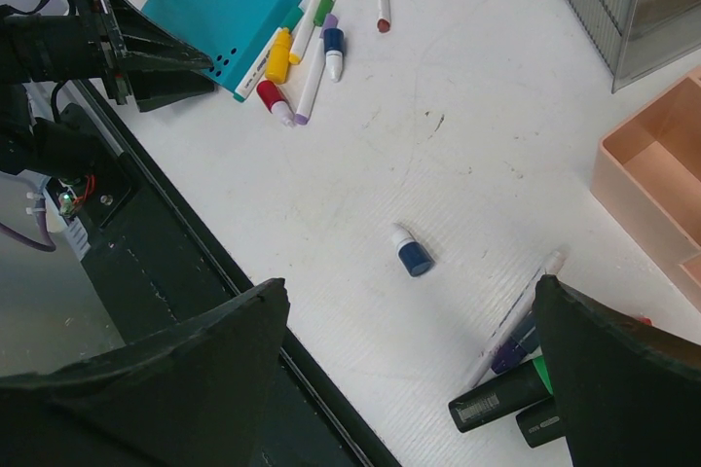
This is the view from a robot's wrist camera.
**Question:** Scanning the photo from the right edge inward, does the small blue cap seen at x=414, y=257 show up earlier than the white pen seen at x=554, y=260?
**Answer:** No

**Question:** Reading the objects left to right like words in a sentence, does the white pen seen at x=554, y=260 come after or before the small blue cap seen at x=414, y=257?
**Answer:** After

